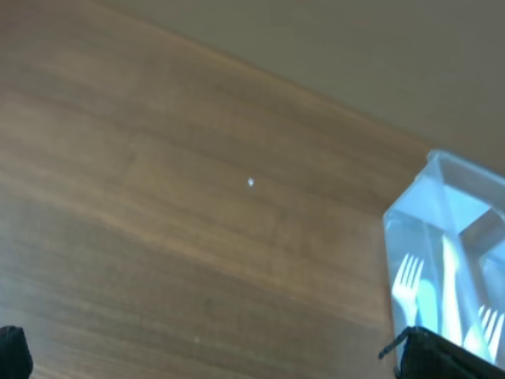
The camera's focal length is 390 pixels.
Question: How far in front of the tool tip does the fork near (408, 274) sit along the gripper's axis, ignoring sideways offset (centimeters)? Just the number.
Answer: 26.5

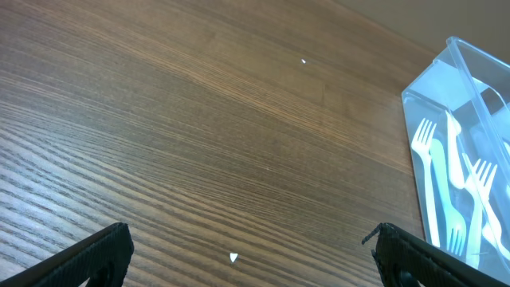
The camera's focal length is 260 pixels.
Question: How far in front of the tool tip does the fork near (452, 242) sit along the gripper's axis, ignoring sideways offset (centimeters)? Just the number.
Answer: 11.4

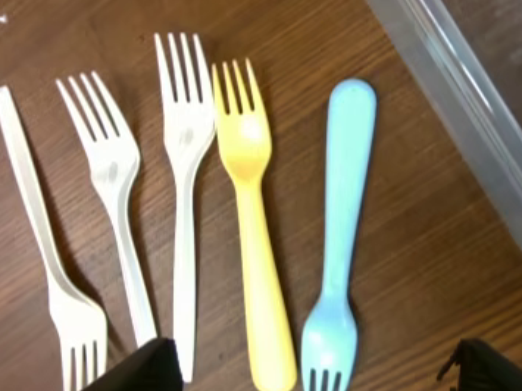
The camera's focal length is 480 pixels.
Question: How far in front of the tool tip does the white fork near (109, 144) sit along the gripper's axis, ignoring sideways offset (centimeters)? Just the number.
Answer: 15.1

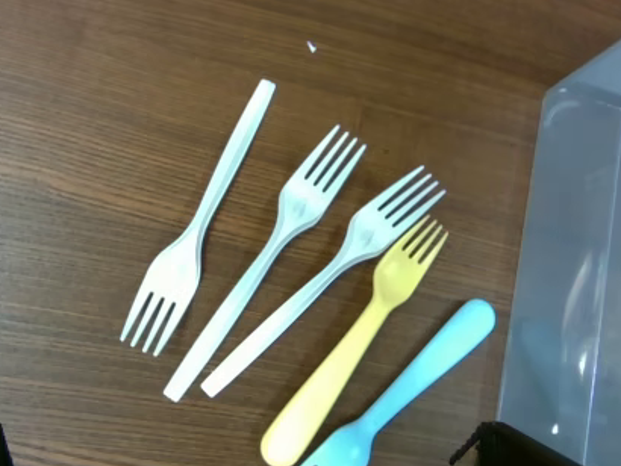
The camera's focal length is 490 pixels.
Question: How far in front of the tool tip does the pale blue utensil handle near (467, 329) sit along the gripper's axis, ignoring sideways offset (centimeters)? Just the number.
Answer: 16.3

